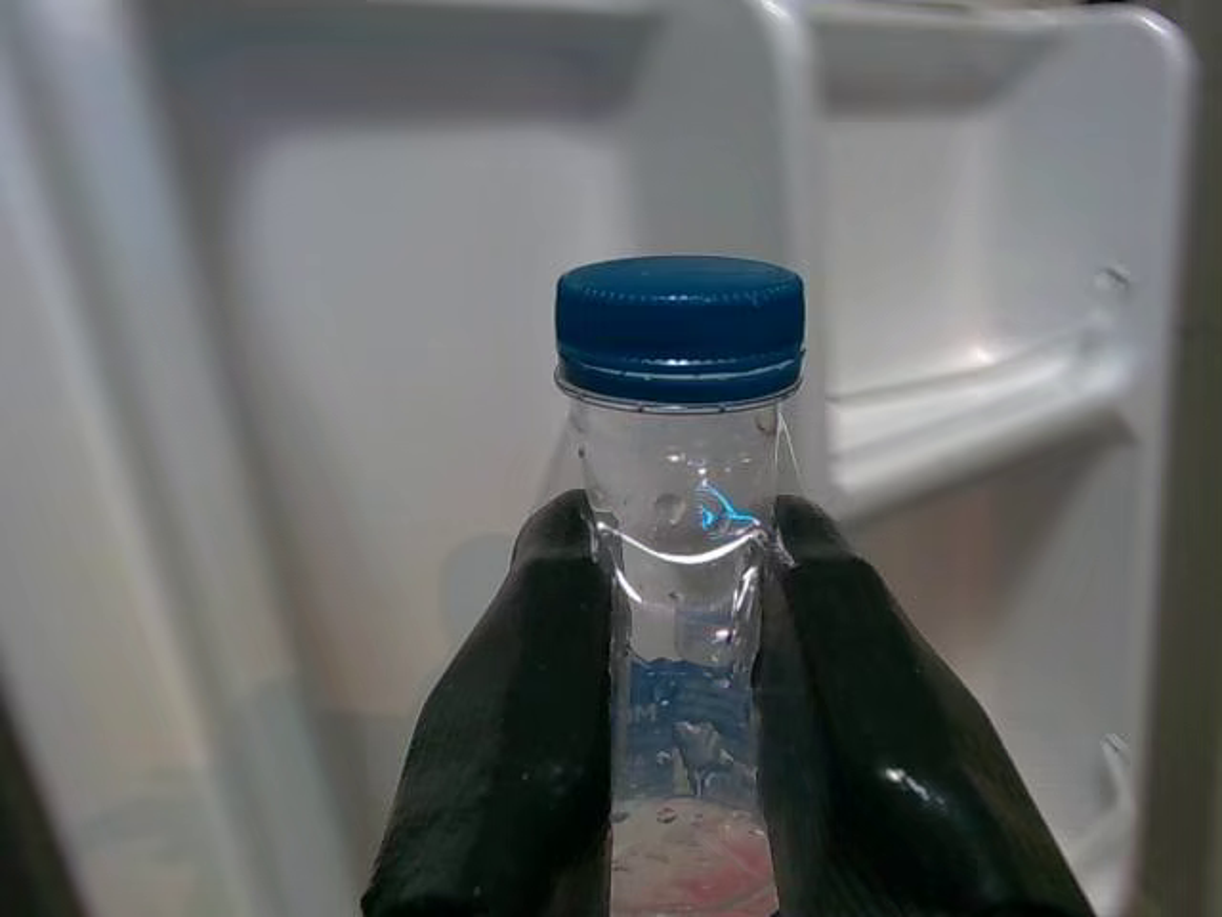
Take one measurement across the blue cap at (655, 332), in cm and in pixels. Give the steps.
Physical size ≈ 2.6 cm
Edge pixels: (556, 332), (804, 332)
Size in the image = 804 - 556 = 248 px
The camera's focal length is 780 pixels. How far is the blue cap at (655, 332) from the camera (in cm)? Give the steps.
Depth = focal length × physical size / size in the image = 780 × 2.6 / 248 = 8.2 cm
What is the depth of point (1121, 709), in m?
0.318
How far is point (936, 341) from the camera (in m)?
0.289
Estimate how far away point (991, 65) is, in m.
0.277
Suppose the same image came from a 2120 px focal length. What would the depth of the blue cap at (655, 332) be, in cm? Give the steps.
Depth = focal length × physical size / size in the image = 2120 × 2.6 / 248 = 22.2 cm
